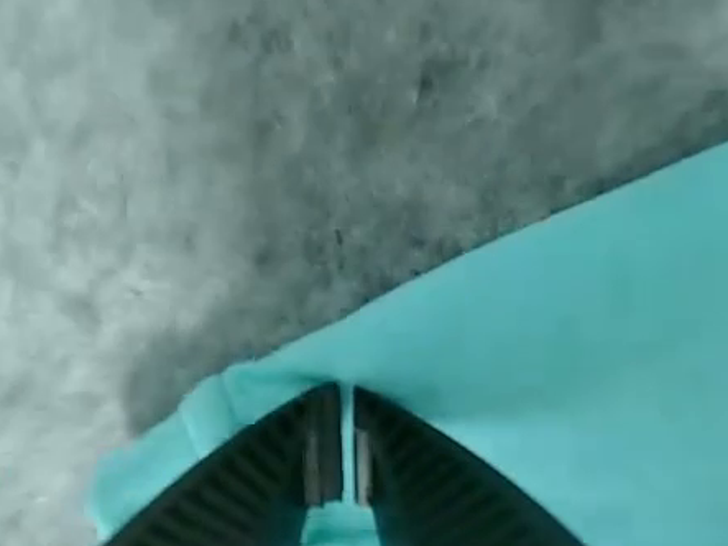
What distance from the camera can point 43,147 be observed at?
0.405ft

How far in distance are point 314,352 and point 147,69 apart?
0.053 metres

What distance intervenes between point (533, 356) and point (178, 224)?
6.4 centimetres

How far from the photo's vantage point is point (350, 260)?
127 millimetres

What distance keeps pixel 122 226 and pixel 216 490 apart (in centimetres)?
5.0

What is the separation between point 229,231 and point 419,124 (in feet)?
0.121

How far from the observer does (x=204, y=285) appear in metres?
0.130

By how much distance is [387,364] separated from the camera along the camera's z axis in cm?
12.4

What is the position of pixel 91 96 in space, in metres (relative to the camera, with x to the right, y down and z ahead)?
(-0.043, -0.028, 0.120)

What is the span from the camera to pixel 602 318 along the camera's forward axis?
0.118 m

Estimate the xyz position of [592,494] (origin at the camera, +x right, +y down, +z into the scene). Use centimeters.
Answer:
(4.0, 3.9, 12.9)

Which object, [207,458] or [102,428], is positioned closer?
[207,458]

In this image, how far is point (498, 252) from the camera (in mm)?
120

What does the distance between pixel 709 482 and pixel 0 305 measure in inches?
5.01

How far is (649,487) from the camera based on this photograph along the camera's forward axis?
128 mm

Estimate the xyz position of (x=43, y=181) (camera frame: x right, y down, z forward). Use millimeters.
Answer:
(-53, -15, 125)

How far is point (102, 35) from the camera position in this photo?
0.384 feet

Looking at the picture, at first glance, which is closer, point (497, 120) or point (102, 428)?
point (497, 120)

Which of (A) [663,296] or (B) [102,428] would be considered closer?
(A) [663,296]

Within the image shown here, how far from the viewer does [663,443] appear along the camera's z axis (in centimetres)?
12.5

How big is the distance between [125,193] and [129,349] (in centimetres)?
2.9
